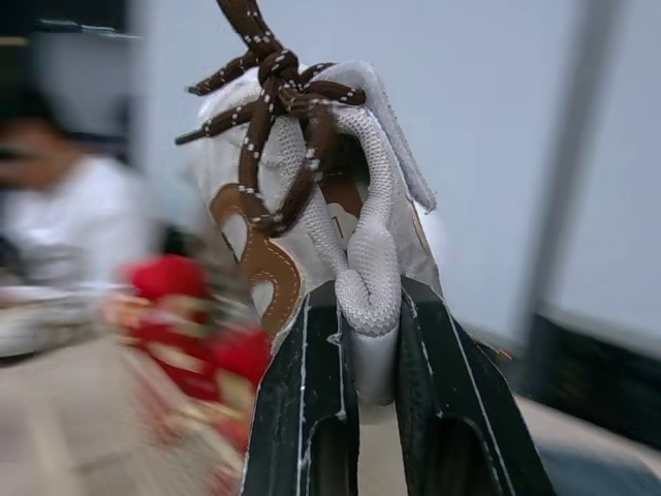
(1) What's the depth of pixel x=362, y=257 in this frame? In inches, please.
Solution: around 3.3 in
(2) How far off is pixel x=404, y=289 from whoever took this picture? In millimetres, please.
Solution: around 83 mm
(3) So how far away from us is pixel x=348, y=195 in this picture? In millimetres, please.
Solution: around 107 mm
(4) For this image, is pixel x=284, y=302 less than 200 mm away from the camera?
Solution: yes
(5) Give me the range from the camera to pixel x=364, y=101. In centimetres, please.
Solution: around 9.9 cm
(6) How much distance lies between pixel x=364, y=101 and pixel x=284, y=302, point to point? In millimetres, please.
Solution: around 57 mm
